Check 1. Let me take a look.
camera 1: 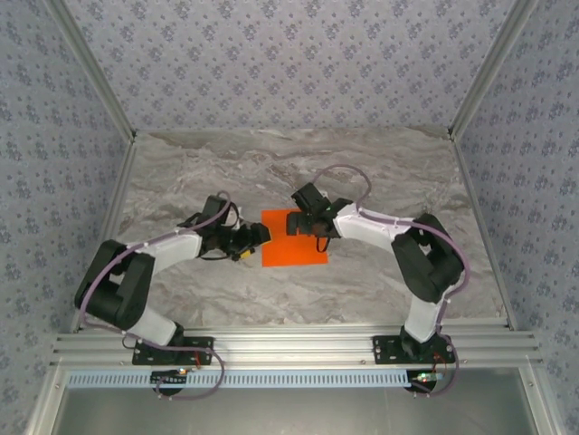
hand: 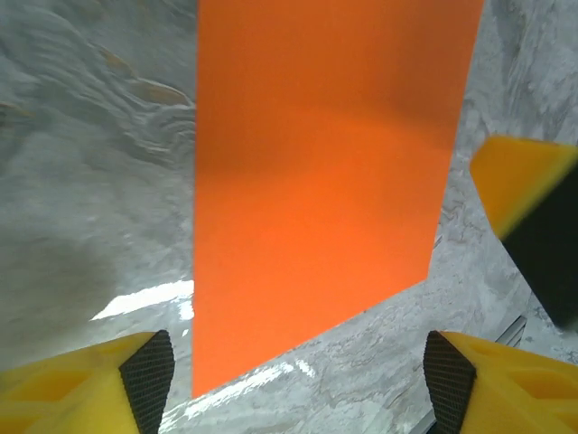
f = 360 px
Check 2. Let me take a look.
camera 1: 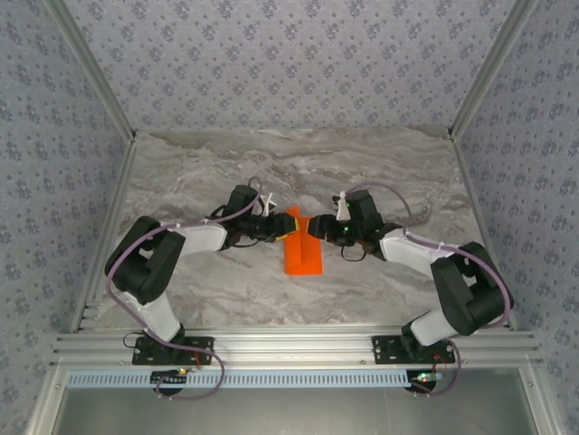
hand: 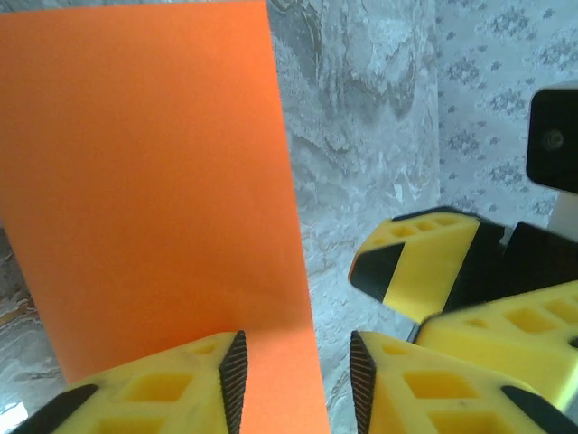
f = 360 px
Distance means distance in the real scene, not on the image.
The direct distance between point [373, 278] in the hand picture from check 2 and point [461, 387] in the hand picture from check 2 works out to 87 mm.
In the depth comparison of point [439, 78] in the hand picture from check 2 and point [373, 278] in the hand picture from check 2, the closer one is point [373, 278] in the hand picture from check 2.
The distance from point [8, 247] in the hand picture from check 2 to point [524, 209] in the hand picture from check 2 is 673 mm.
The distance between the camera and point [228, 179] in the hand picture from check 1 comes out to 119 mm.
